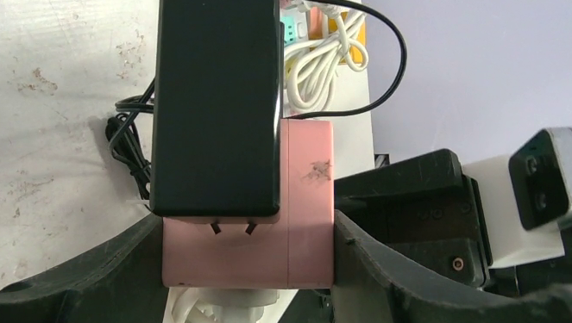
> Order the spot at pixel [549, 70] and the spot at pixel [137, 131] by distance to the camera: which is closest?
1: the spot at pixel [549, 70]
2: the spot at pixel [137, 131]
2
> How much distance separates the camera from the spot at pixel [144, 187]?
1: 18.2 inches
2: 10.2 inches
2
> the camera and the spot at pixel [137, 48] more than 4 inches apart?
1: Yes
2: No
1
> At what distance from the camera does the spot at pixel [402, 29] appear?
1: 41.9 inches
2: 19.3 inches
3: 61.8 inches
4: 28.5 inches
4
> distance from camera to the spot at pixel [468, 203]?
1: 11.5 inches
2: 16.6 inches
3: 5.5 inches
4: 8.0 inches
4
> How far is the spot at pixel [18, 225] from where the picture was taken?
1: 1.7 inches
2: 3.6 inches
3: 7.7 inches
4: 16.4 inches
3
